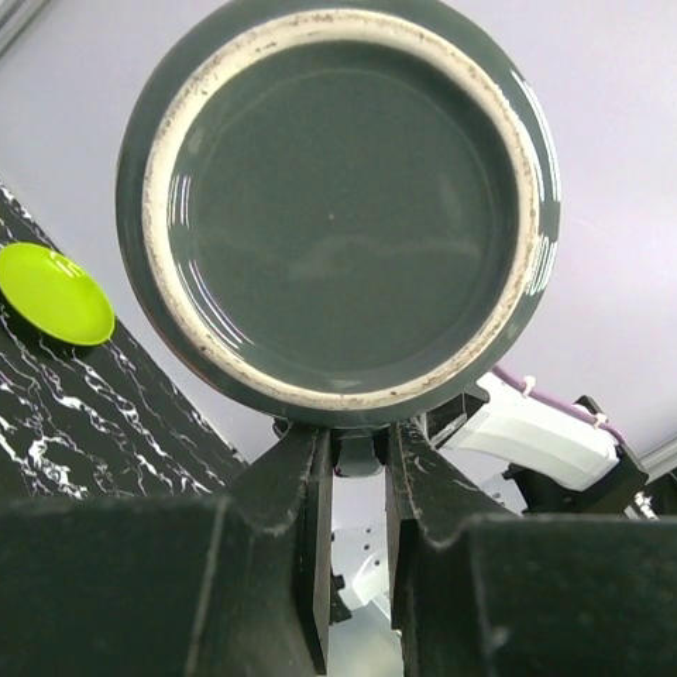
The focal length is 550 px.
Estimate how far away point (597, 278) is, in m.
0.741
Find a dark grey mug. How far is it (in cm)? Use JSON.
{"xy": [337, 182], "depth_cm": 9.9}
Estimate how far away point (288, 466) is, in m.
0.096
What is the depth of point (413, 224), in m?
0.101
